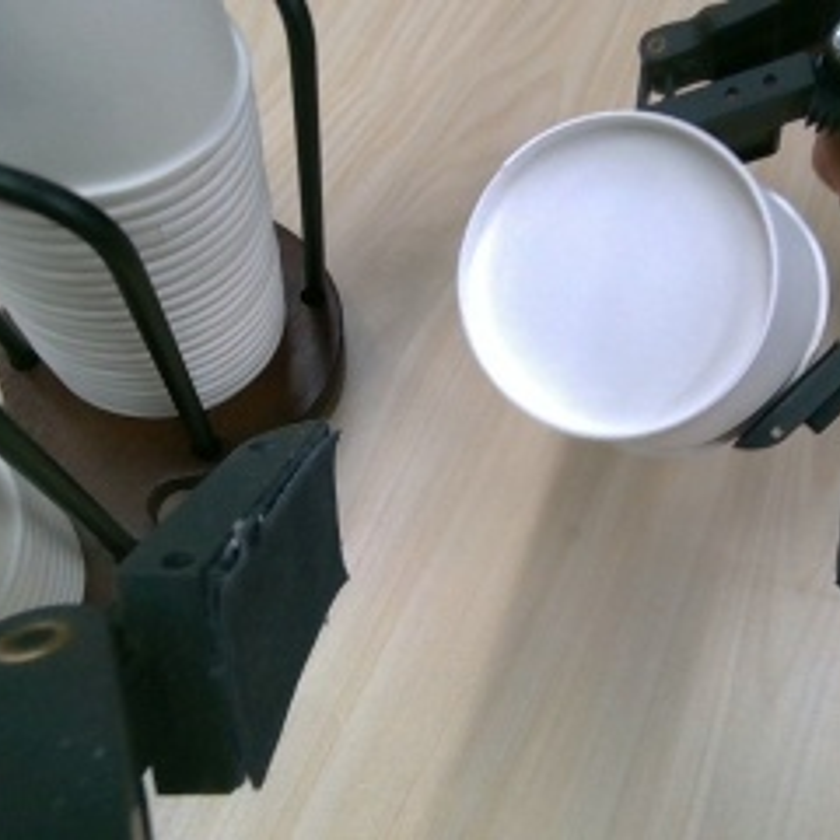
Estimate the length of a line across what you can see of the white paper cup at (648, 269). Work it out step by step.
True size ≈ 5.4 cm
Endpoints: (515, 403), (748, 170)
Size in the image = √((748 − 515)² + (403 − 170)²) = 330 px
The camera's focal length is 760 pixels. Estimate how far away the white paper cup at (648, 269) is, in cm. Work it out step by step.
Distance from the camera = focal length × true size / size in the image = 760 × 5.4 / 330 = 12.4 cm
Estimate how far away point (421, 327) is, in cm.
28.1
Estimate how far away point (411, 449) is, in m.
0.259
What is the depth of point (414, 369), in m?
0.273
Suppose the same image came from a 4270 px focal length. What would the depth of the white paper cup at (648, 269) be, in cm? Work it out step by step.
Distance from the camera = focal length × true size / size in the image = 4270 × 5.4 / 330 = 69.9 cm
